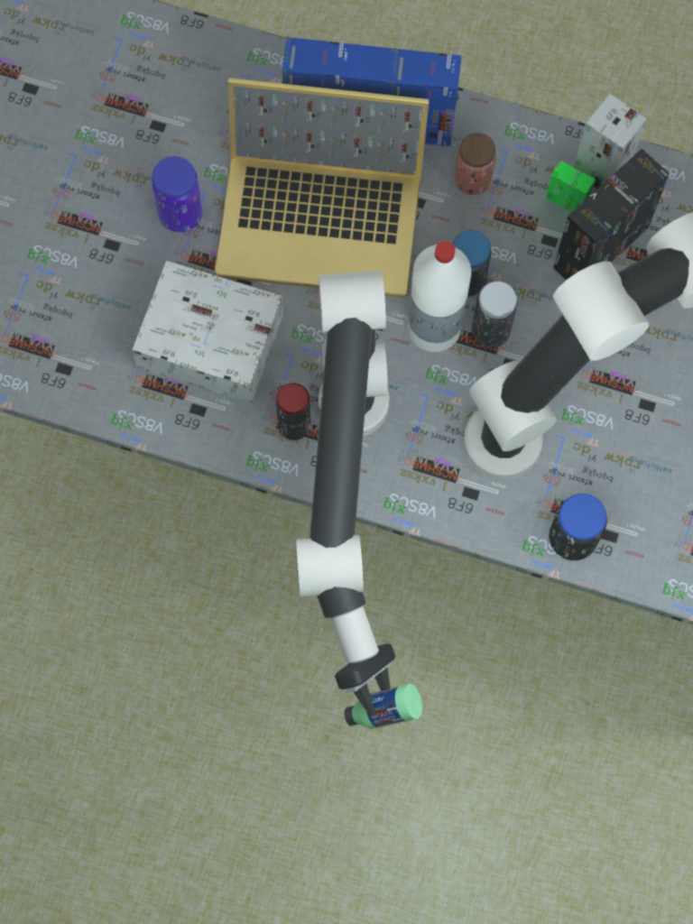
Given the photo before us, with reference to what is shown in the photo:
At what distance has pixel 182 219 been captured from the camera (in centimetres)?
311.6

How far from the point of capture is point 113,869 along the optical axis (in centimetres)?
362.0

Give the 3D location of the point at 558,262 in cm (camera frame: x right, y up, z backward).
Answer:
(34.6, 32.7, -311.8)

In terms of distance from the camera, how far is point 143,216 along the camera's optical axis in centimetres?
317.6

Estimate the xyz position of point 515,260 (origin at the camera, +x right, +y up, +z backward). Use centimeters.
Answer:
(28.0, 33.4, -315.7)

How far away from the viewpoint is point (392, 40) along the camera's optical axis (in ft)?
13.61

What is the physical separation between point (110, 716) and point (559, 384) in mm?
1356

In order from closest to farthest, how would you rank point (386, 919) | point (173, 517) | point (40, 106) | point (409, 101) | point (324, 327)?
point (324, 327), point (409, 101), point (40, 106), point (386, 919), point (173, 517)

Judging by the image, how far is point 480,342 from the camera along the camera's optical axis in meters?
3.10

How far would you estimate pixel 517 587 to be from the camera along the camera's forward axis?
378.9cm

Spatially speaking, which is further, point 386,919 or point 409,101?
point 386,919

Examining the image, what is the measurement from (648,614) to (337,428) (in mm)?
1199

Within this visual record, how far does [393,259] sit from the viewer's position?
10.312 feet

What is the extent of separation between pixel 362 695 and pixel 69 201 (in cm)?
99.2

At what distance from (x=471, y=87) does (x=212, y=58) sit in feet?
3.26

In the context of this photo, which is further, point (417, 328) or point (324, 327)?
point (417, 328)

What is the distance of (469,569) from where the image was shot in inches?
149.56
